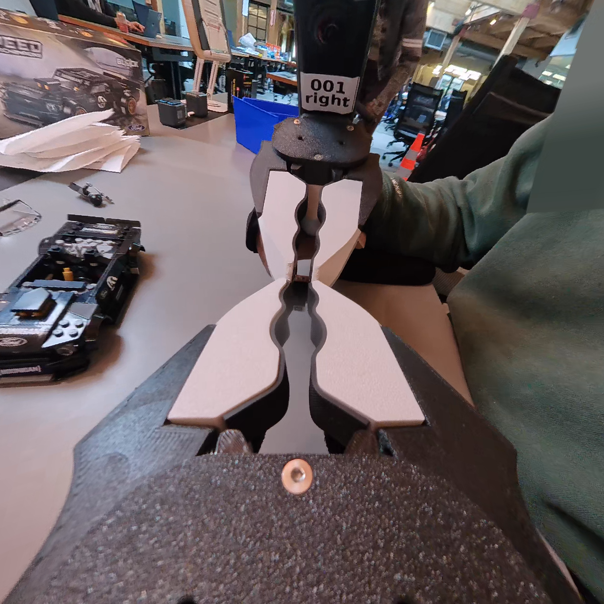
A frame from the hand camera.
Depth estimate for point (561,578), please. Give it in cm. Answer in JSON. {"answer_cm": 4}
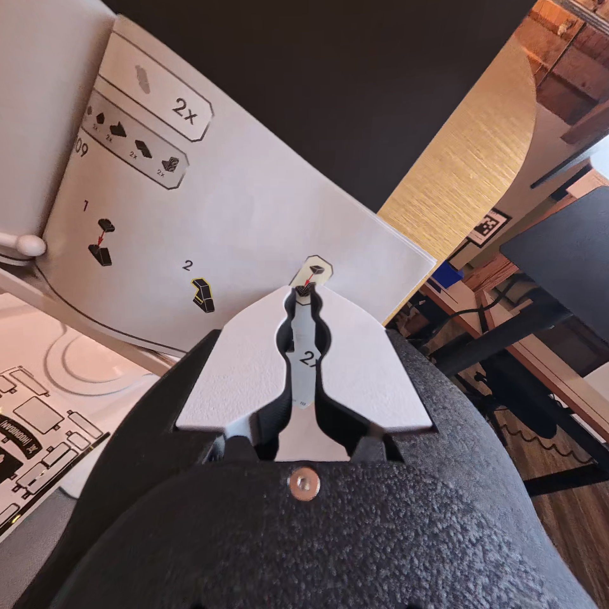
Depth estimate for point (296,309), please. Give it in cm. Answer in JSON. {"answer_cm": 14}
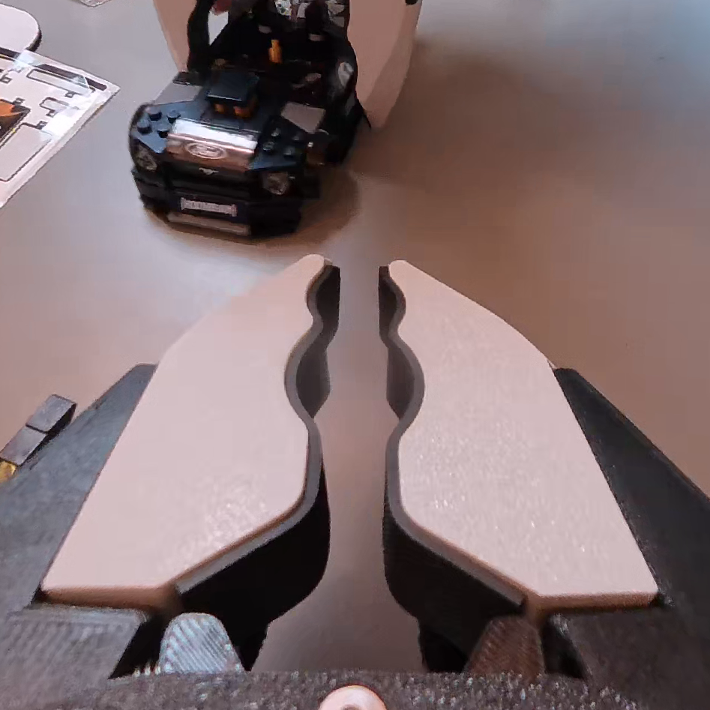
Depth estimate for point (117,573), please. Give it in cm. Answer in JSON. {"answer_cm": 7}
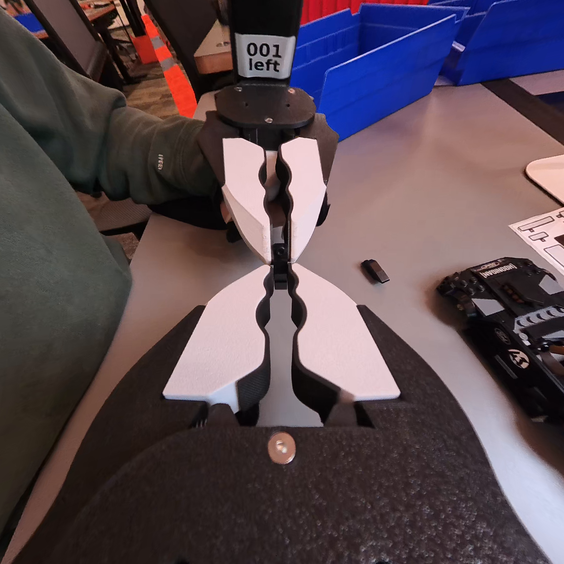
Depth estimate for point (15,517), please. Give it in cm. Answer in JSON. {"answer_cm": 17}
